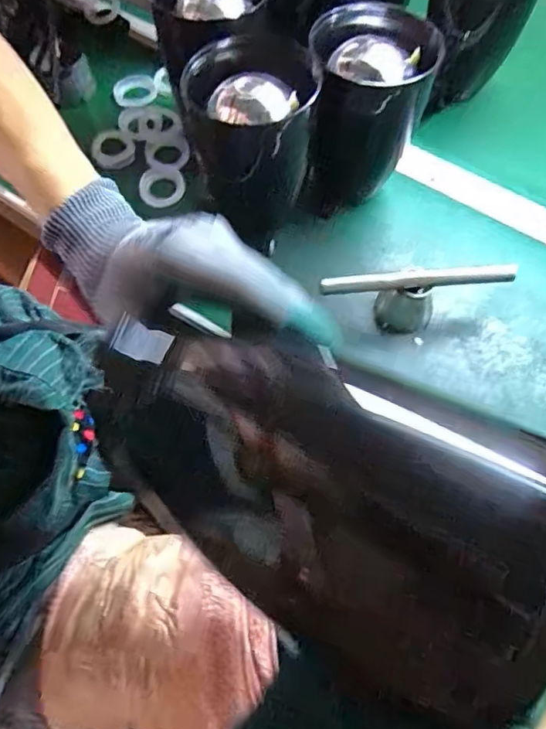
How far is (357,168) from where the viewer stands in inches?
23.48

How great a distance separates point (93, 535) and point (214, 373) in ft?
0.862

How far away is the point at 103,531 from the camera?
444 millimetres

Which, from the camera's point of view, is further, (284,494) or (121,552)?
(121,552)

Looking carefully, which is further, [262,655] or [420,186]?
[420,186]

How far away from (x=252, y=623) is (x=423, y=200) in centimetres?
53.3

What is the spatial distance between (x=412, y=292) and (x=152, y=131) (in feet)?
1.366

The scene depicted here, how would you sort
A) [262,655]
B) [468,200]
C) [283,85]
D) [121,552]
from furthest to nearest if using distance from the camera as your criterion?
[468,200] > [283,85] > [121,552] > [262,655]

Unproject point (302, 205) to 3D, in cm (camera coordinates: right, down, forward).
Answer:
(3.7, -20.1, 64.8)

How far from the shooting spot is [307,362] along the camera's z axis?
236 millimetres

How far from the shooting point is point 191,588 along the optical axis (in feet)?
1.167

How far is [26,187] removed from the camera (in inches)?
12.74

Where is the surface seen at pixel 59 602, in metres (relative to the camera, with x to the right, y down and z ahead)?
(-0.157, 0.175, 0.386)

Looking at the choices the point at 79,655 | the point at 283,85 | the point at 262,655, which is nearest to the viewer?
the point at 262,655

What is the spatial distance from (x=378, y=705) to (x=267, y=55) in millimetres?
535

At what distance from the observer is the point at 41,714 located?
38.5 cm

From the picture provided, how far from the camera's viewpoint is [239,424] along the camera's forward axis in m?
0.235

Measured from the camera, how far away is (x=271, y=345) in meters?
0.243

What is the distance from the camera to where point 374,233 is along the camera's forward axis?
0.641 metres

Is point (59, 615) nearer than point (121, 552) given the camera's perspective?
Yes

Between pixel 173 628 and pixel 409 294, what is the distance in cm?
37.1

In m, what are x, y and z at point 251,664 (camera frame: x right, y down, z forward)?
(-0.013, 0.184, 0.325)

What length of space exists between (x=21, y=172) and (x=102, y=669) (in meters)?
0.333
